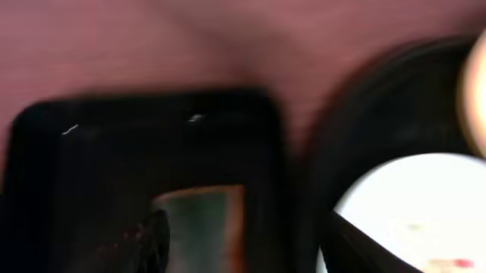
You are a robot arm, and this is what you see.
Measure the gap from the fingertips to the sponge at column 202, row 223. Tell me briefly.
Looks like 10.1 cm.

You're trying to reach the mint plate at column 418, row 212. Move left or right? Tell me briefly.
Pretty sure it's right.

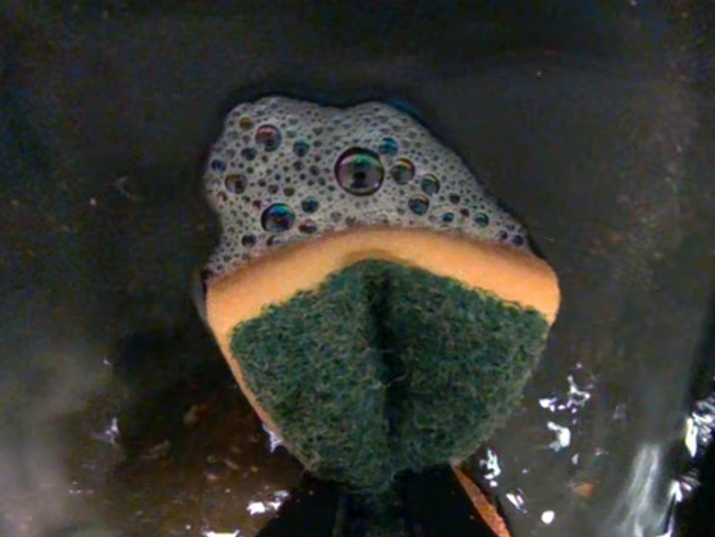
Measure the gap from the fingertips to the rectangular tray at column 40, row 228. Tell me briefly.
Looks like 6.9 cm.

